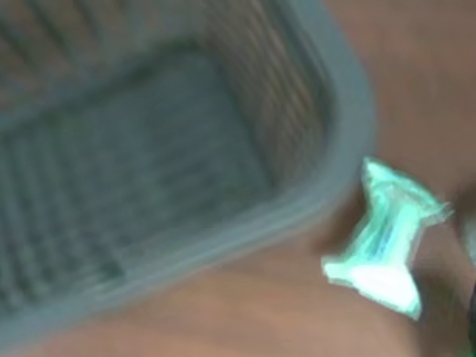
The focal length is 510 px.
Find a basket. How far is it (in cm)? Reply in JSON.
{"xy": [58, 72], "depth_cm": 56.3}
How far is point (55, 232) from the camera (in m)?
0.511
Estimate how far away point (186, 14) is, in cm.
55.3
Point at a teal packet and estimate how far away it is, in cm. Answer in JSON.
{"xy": [368, 267], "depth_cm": 45.1}
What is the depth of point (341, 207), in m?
0.522
